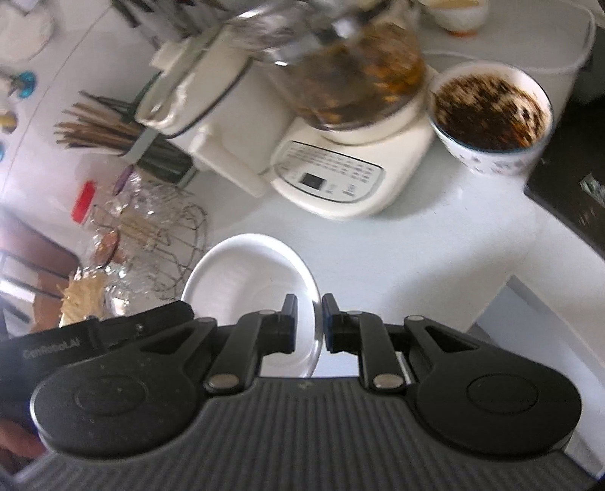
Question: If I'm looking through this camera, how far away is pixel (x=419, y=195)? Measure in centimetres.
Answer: Approx. 26 centimetres.

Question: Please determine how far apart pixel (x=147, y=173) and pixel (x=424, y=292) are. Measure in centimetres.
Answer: Approx. 48 centimetres.

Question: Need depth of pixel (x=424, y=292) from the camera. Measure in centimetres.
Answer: Approx. 22 centimetres.

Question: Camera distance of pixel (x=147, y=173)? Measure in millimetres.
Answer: Approx. 446 millimetres.

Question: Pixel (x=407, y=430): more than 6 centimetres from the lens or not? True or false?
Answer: False.

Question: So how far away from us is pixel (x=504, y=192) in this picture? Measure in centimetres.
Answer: Approx. 21 centimetres.

